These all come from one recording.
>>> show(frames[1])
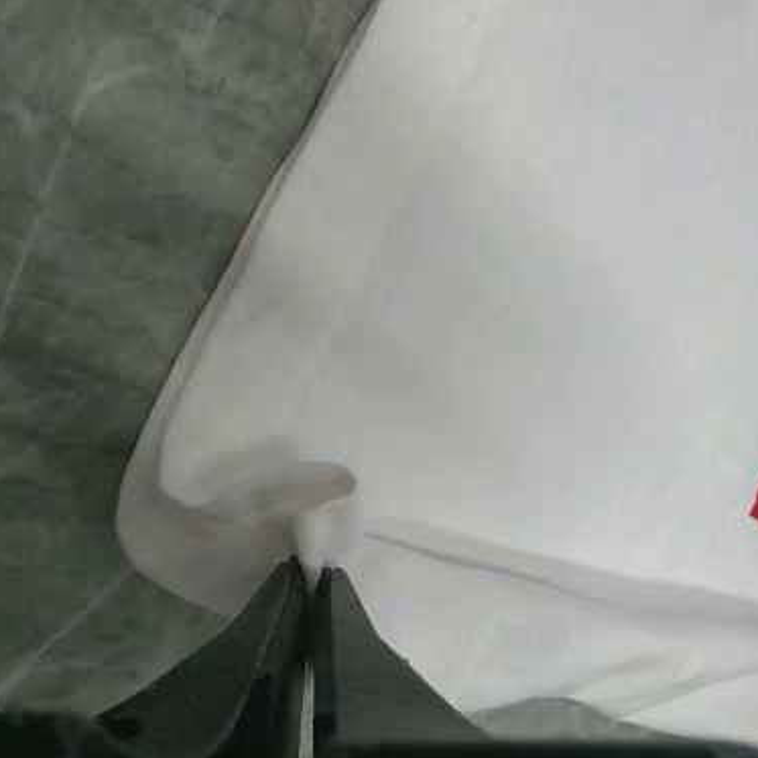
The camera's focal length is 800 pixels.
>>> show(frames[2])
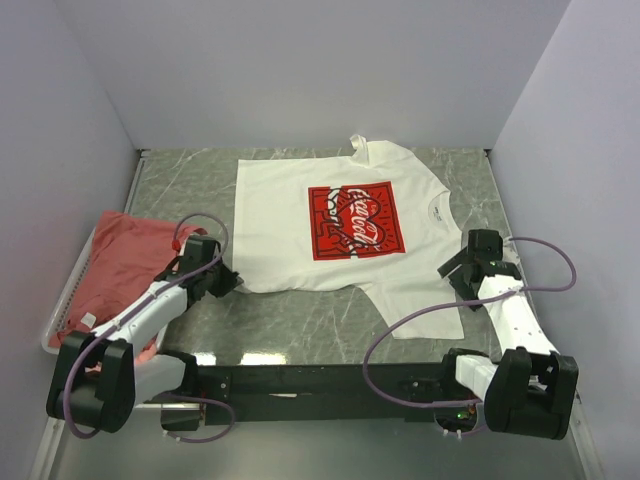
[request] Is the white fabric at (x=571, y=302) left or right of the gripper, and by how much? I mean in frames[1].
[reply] Right 6.1 centimetres.
